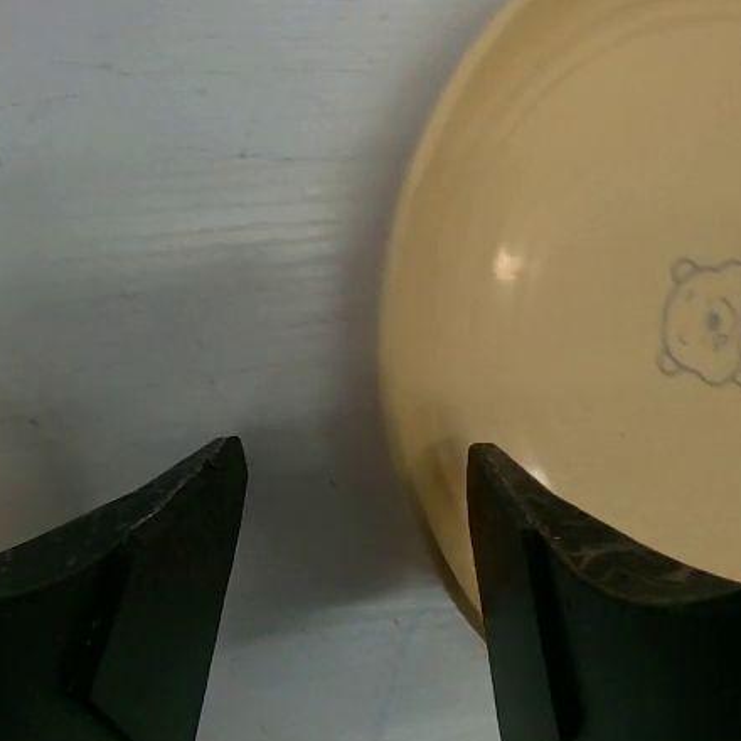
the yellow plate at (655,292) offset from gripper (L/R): Right by 0.078 m
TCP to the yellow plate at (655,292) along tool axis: 0.045 m
